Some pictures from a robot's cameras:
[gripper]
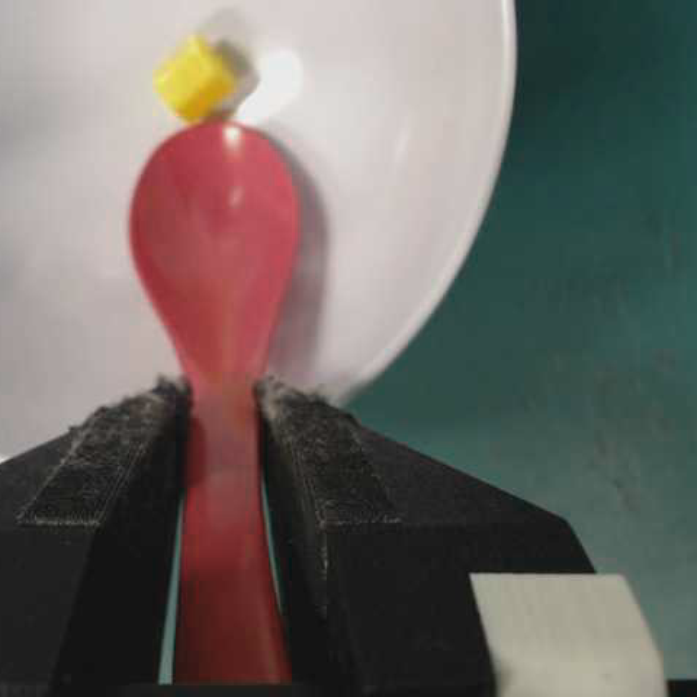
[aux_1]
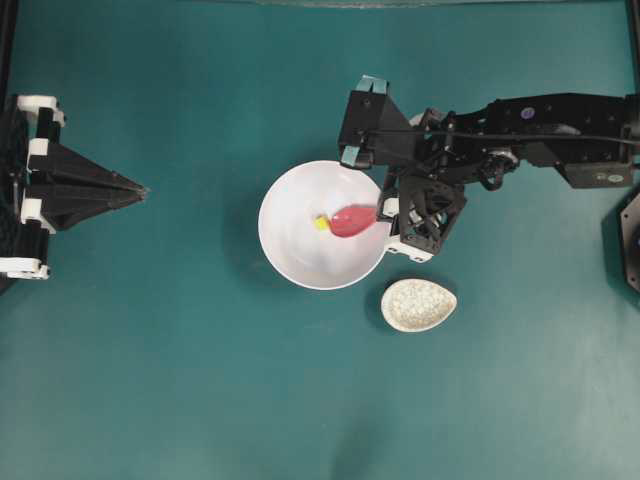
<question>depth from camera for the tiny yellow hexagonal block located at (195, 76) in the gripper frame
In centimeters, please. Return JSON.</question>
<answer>{"estimate_cm": 21}</answer>
